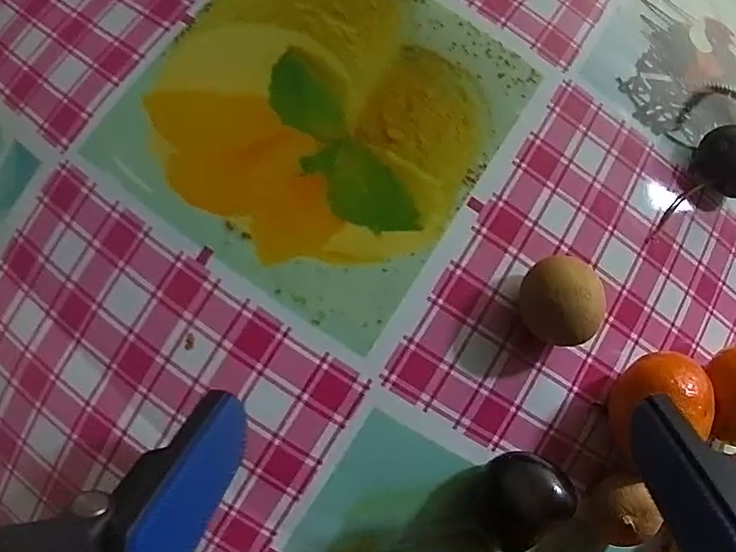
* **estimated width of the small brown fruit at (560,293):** 1.0 in
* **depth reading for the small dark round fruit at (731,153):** 6.5 in
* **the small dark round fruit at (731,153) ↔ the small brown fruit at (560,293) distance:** 3.6 in
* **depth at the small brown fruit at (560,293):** 5.4 in
